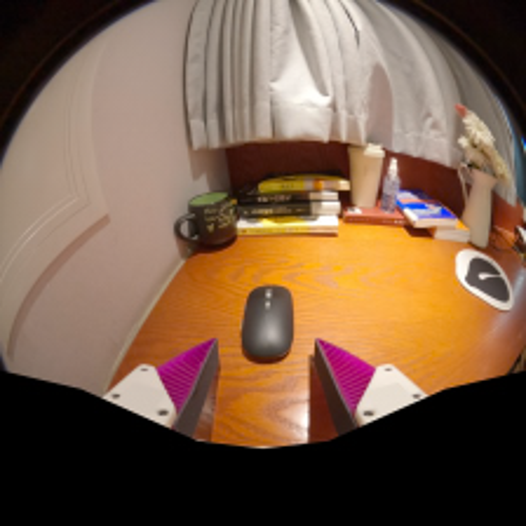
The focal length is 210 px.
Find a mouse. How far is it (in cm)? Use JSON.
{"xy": [266, 329], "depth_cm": 20.8}
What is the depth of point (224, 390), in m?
0.178
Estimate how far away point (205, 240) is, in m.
0.378
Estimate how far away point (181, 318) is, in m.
0.267
